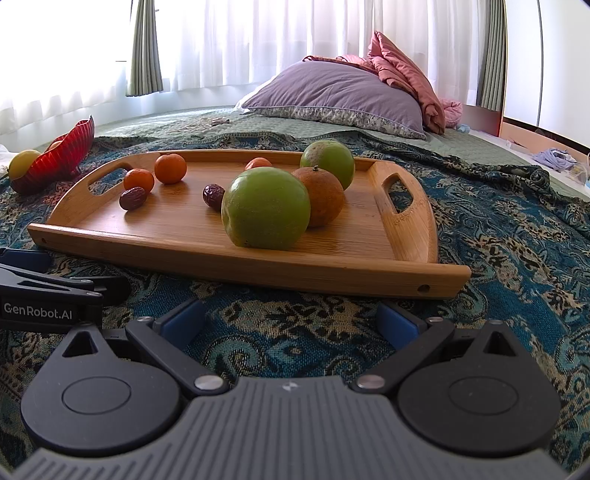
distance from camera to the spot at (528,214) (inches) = 11.4
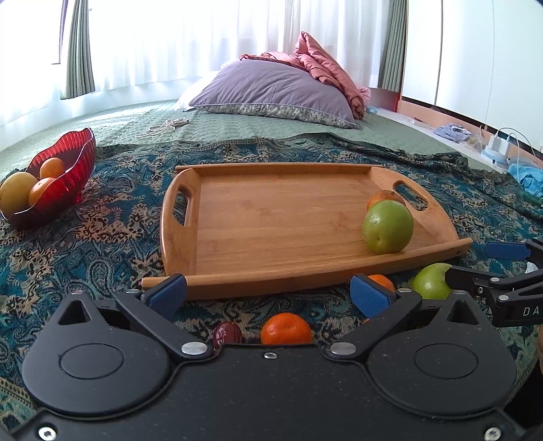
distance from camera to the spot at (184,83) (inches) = 56.1
